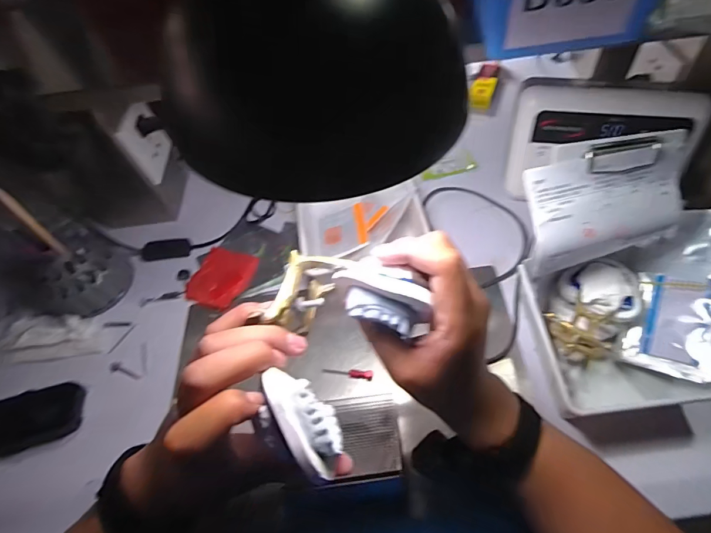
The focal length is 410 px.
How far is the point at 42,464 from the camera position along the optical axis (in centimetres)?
47.2

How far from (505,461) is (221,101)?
1.040 feet

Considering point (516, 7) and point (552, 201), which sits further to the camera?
point (552, 201)

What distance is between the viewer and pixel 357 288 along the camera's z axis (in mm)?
262

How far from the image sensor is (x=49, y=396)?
0.462 m

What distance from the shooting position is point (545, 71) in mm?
734

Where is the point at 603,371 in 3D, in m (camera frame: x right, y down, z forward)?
(0.271, 0.114, 0.418)

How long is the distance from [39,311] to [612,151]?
670 mm

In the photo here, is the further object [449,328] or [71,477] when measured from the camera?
[71,477]

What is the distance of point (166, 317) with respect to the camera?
540 millimetres

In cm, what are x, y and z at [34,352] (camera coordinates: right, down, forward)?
(-36.4, 9.9, 51.1)

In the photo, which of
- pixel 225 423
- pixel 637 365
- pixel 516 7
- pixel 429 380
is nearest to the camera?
pixel 225 423

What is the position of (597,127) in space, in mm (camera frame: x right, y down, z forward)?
(289, -165, 457)

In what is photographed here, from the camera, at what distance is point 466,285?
255mm

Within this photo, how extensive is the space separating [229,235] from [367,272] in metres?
0.376

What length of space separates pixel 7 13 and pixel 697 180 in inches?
36.16

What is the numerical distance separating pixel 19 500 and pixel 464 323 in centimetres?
53.0

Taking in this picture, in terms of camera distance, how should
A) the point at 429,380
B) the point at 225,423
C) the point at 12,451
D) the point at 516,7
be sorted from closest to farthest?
the point at 225,423, the point at 429,380, the point at 516,7, the point at 12,451

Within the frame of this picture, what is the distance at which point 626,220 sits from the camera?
0.360 meters

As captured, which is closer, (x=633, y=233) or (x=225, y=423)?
(x=225, y=423)

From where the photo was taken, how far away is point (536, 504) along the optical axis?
1.008 feet

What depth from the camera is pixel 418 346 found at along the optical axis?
0.274 metres

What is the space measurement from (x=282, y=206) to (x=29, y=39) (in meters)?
0.382
